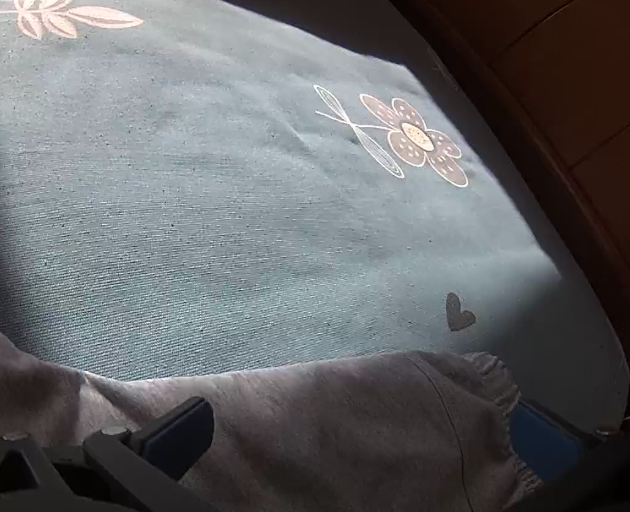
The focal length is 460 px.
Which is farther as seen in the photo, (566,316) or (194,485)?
(566,316)

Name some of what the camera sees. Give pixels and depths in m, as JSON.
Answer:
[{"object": "blue-grey floral bedsheet", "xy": [197, 187], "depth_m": 0.264}, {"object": "printed flower", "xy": [417, 139], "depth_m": 0.508}, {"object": "grey sweatpants", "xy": [306, 421], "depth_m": 0.203}]

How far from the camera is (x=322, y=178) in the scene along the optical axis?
343 mm

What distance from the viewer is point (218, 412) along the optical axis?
0.601 ft

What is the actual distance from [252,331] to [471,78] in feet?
2.369

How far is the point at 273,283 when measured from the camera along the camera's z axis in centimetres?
25.9

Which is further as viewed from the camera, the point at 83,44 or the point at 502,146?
the point at 502,146

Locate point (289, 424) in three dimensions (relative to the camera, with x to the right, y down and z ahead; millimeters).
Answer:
(-12, 76, 198)

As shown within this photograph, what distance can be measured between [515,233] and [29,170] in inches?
19.98

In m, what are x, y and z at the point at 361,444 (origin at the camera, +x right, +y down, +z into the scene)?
(0.022, 0.093, 0.211)

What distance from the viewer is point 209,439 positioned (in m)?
0.130

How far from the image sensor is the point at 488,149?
655 millimetres

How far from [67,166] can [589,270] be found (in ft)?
2.341

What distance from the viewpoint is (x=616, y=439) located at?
0.254 feet

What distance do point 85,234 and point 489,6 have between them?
0.848m

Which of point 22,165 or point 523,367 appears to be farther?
point 523,367

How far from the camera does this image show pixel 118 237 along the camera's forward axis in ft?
0.703

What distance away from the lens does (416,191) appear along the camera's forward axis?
426 millimetres
